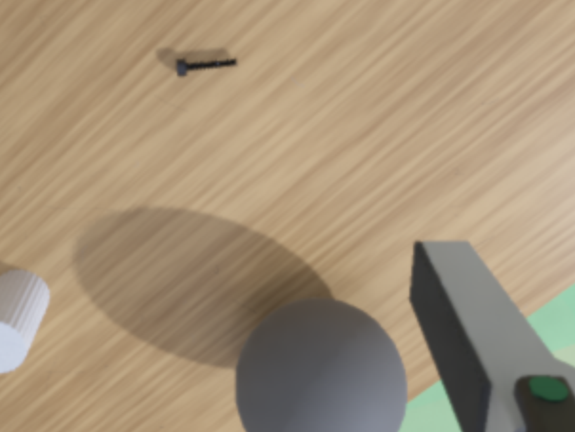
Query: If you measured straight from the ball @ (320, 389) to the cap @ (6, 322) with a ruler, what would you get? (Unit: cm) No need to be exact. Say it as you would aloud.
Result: Ten centimetres
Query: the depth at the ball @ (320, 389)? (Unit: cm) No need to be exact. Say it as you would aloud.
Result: Twenty-one centimetres
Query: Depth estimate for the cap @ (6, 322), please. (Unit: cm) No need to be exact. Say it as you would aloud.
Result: Twenty-two centimetres
